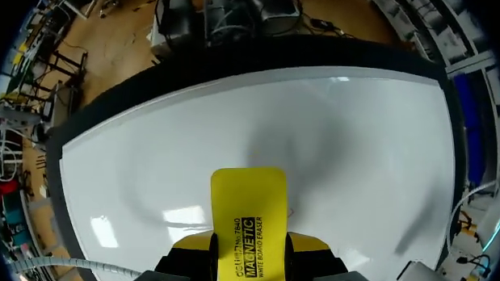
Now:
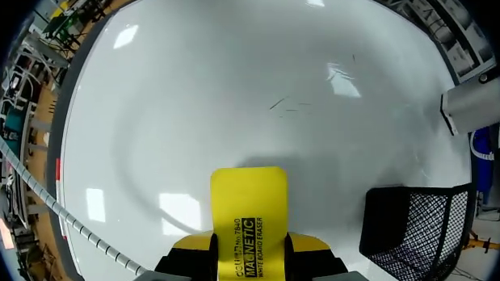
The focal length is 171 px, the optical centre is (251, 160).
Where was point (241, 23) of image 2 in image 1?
hidden
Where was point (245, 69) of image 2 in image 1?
out of view
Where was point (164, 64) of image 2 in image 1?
out of view
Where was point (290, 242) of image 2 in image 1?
on the gripper
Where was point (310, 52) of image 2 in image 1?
hidden
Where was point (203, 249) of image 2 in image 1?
on the gripper
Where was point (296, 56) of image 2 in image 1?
hidden
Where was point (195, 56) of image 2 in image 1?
out of view
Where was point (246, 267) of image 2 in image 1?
moved
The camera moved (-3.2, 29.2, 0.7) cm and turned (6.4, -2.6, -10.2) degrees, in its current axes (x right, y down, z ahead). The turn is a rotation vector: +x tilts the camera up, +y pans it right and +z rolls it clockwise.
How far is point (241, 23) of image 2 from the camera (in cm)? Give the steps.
Same point in image 1: hidden, so can't triangulate
Estimated depth ≈ 16.1 cm
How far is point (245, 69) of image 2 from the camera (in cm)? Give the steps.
Same point in image 1: out of view, so can't triangulate
Estimated depth ≈ 15.3 cm
